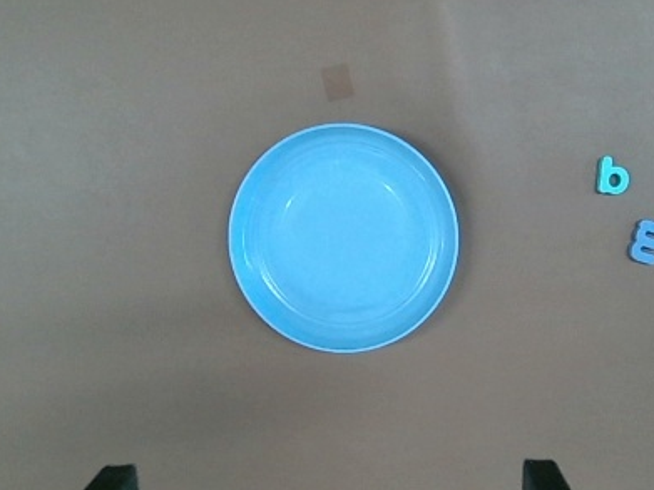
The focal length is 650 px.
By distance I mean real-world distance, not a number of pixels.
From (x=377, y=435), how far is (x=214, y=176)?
27.8cm

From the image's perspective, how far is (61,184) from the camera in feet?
1.987

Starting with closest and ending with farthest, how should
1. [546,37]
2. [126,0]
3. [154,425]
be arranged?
[546,37]
[126,0]
[154,425]

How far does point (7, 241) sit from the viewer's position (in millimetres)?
618

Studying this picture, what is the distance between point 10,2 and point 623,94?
21.48 inches

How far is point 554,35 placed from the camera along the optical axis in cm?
53.7

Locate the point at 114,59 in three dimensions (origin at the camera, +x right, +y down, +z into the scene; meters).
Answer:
(-0.188, -0.165, 0.586)

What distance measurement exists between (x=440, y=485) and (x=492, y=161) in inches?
11.82

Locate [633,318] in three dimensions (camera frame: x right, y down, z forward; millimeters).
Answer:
(271, 65, 556)

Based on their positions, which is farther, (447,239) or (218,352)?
(218,352)

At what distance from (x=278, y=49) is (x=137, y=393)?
341mm

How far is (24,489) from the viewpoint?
0.646 m

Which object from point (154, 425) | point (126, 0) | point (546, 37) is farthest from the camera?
point (154, 425)

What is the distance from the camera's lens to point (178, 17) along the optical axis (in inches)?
22.62

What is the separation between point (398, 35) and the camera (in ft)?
1.815

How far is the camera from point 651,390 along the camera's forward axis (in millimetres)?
562

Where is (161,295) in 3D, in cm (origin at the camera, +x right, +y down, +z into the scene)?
(-15.0, 4.6, 60.6)

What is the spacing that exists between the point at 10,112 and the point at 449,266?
41.8cm

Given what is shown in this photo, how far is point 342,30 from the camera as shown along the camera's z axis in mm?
559

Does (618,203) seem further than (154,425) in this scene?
No

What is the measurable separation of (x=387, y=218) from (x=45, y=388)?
36.0 cm

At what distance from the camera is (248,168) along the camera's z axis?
0.583 m
